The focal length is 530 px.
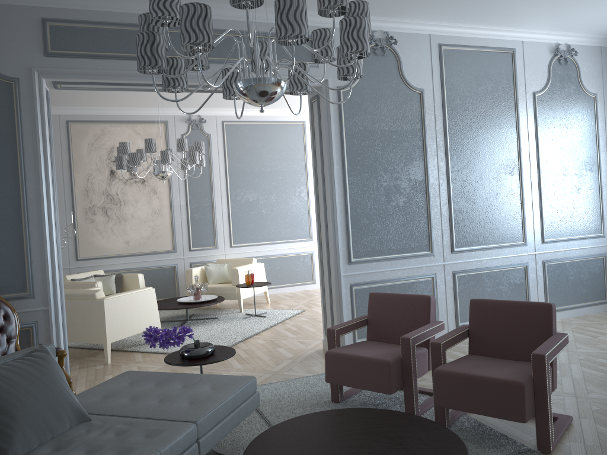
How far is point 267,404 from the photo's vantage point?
3.25 metres

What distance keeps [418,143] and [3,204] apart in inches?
125

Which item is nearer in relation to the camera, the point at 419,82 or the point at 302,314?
the point at 419,82

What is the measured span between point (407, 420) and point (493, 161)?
123 inches

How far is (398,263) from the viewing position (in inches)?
174

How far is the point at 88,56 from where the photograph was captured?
3580 millimetres

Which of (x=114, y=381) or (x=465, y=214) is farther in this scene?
(x=465, y=214)

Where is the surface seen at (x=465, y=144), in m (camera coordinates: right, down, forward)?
(1.44, -0.66, 4.68)

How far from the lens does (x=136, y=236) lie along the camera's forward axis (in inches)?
282

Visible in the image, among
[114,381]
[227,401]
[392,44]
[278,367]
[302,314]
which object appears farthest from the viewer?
[302,314]

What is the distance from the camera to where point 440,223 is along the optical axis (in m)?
4.59

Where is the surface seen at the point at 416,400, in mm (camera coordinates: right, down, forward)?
(622, 1005, 2895)

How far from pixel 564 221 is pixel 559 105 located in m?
1.12

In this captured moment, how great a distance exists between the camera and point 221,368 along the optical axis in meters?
4.15

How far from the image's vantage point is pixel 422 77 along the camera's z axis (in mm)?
4537

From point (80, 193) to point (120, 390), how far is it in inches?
193

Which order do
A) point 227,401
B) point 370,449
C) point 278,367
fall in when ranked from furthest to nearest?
1. point 278,367
2. point 227,401
3. point 370,449

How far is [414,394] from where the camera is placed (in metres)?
2.88

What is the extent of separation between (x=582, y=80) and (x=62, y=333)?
515cm

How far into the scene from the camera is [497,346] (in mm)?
2883

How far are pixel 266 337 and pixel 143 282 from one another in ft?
7.35

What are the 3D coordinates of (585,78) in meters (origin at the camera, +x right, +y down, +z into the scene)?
(2.80, -1.39, 5.21)
